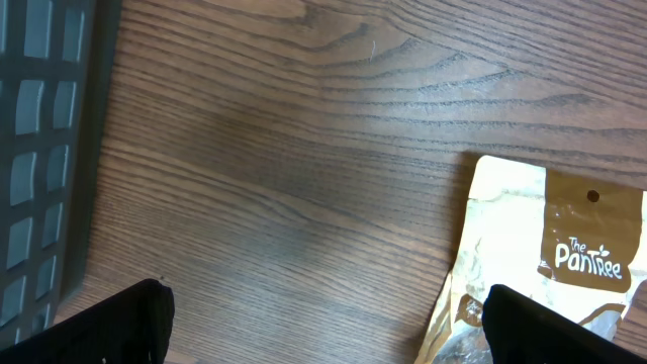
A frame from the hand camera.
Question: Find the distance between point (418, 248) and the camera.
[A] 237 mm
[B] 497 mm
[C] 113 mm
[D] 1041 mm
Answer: [A]

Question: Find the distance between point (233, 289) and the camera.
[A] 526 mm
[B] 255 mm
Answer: [B]

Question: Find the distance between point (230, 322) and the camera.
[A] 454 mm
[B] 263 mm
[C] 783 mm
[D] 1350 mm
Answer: [B]

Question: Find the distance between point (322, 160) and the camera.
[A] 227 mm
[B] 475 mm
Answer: [A]

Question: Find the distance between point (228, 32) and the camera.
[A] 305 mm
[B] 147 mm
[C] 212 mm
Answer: [C]

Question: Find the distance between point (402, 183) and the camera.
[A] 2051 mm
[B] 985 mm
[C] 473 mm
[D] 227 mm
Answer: [D]

